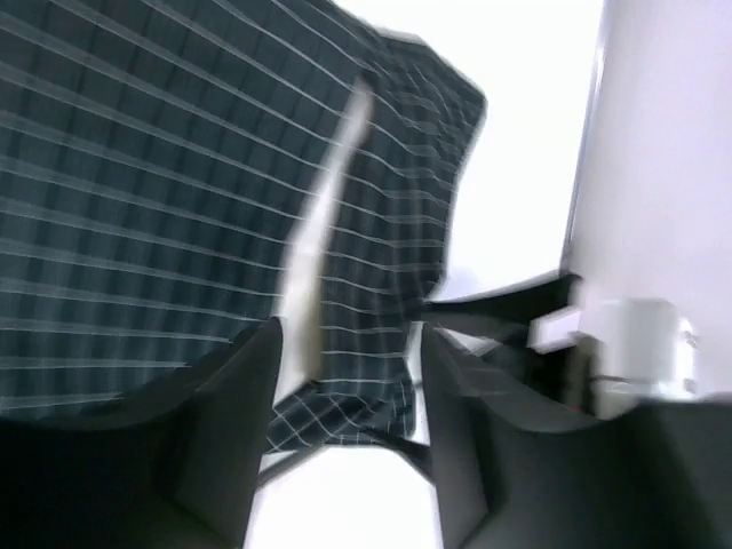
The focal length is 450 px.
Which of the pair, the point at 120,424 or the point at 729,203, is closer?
the point at 120,424

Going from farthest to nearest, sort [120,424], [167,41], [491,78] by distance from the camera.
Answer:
[491,78], [167,41], [120,424]

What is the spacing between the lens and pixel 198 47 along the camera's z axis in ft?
0.72

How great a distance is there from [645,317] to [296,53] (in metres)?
0.22

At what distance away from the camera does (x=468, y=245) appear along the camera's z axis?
1.839 ft

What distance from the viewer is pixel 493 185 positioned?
555 mm

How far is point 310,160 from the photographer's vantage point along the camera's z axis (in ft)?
0.92

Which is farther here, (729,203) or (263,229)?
(729,203)

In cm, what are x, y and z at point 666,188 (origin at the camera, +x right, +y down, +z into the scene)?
(45.3, -13.7, 67.1)

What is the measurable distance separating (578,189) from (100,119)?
0.74 m

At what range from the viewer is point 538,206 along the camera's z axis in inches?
25.30

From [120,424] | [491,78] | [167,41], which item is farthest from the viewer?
[491,78]

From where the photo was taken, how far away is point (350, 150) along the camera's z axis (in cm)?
30.1

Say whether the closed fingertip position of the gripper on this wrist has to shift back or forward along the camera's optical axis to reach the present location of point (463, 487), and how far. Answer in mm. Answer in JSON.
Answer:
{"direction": "back", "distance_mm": 61}

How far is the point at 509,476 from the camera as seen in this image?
2.39 inches

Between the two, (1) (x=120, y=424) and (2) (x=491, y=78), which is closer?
(1) (x=120, y=424)

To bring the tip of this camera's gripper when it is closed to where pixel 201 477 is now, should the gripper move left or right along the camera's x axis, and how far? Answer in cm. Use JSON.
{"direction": "left", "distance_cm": 2.5}

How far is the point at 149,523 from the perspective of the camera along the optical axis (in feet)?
0.23

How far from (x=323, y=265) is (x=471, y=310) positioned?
0.344ft

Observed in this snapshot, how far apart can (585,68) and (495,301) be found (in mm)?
499

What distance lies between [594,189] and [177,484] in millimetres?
818

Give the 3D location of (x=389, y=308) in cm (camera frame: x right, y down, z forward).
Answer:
(1.9, 2.4, 36.9)

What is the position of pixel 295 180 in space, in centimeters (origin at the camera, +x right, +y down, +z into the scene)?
(-4.3, -6.1, 27.7)

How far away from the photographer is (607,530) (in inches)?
1.69

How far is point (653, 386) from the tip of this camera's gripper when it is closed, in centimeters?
11.9

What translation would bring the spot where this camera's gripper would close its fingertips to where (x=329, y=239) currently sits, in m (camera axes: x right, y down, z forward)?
(-0.019, -0.044, 0.161)

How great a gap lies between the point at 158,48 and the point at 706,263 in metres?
0.76
